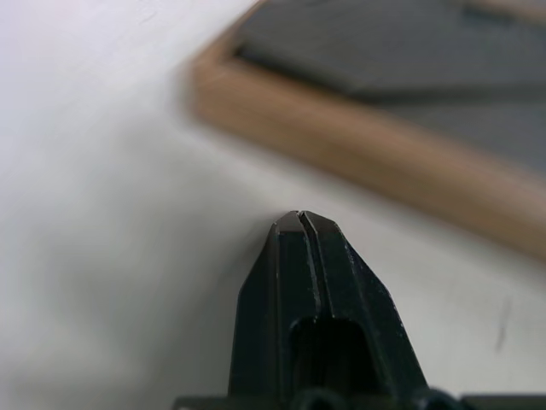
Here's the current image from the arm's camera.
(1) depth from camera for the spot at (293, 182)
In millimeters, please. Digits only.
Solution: 102
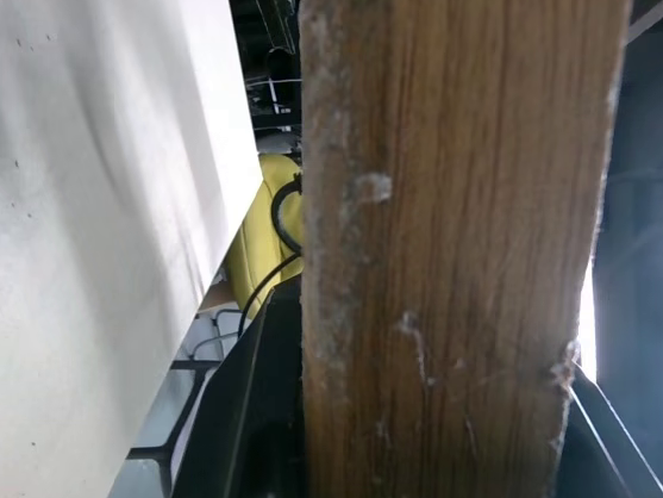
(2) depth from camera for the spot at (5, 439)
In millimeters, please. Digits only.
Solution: 178
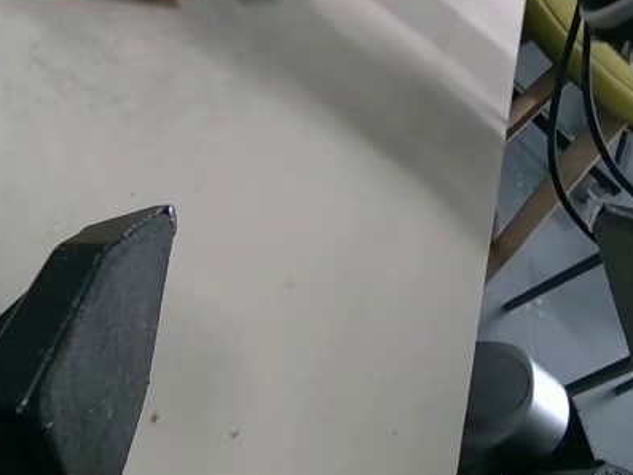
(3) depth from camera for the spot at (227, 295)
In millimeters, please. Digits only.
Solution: 205
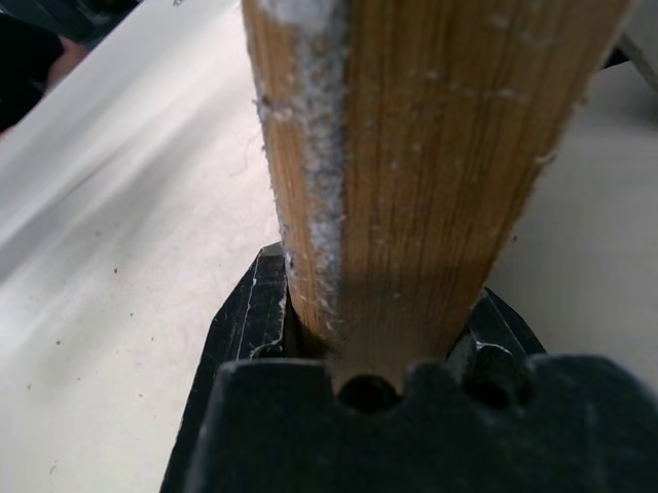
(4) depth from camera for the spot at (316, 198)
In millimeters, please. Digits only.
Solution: 62
